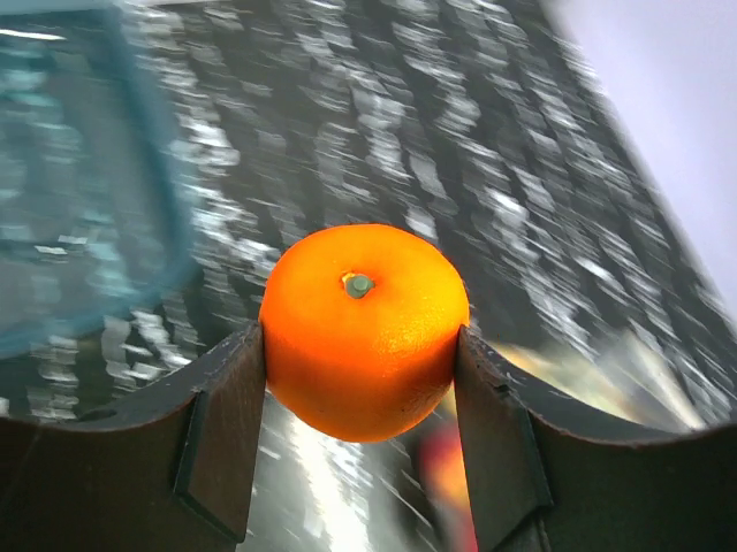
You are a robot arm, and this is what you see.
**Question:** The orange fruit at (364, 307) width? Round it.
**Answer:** Around 6 centimetres

